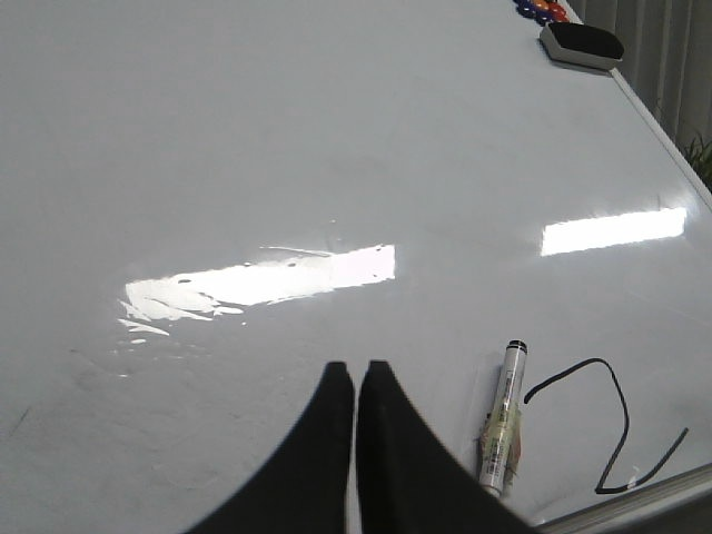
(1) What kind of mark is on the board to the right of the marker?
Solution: a thin black curvy line
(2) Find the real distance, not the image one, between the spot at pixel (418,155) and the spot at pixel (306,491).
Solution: 0.473 m
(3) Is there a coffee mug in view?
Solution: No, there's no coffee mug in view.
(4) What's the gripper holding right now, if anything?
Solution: nothing visible
